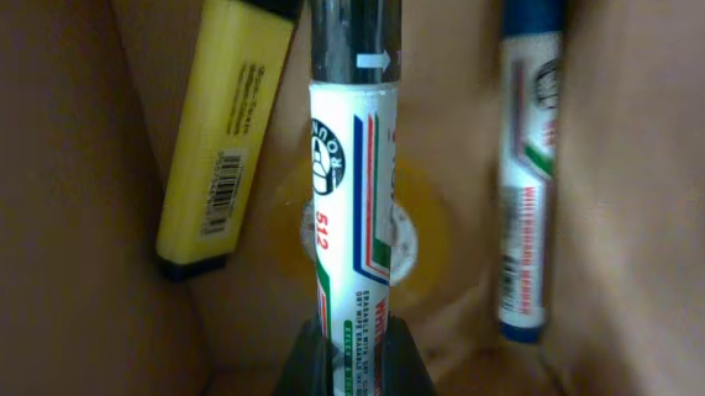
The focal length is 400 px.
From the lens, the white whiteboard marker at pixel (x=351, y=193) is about 0.07 m away.
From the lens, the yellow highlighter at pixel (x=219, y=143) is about 0.12 m away.
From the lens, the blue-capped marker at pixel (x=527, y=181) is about 0.12 m away.
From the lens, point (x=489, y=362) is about 0.16 m away.
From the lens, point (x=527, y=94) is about 0.11 m away.
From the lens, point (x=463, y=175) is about 0.14 m away.
